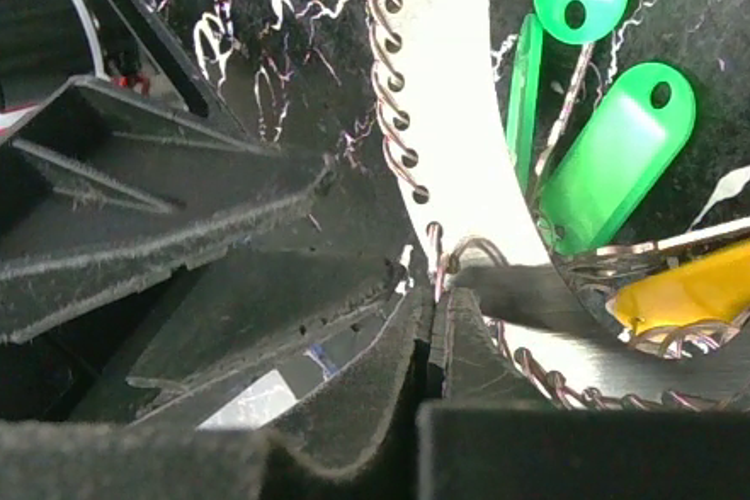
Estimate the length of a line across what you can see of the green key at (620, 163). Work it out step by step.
Physical span ≈ 2.0 cm
Edge pixels: (579, 134), (652, 185)
Apparent span = √((652 - 579)² + (185 - 134)²) = 89 px
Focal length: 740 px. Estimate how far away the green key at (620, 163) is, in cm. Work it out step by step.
Distance = focal length · physical span / apparent span = 740 · 2.0 / 89 = 16.6 cm
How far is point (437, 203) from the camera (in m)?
0.15
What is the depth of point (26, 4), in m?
0.35
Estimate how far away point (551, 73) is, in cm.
18.0
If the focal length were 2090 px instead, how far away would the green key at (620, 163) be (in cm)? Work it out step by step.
Distance = focal length · physical span / apparent span = 2090 · 2.0 / 89 = 47.0 cm
